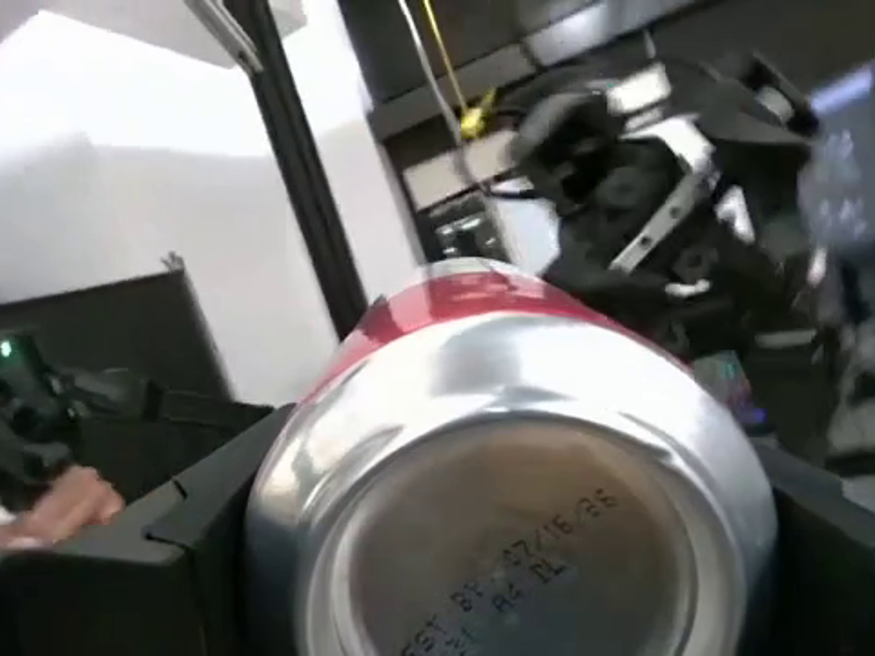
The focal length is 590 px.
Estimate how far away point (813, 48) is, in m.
2.782
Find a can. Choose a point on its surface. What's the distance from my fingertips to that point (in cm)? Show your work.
Where the fingertips would meet: pixel (501, 427), depth ≈ 10.9 cm
Can: pixel (511, 507), depth ≈ 7.0 cm
Forward = object depth - fingertip depth = 7.0 - 10.9 = -3.9 cm
Right of the fingertips ≈ -0.2 cm
Down from the fingertips ≈ 0.3 cm
Total distance = √(forward² + right² + down²) = √((-3.9)² + (-0.2)² + 0.3²) = 3.9 cm
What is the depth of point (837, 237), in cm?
109.3
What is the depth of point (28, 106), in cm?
270.0
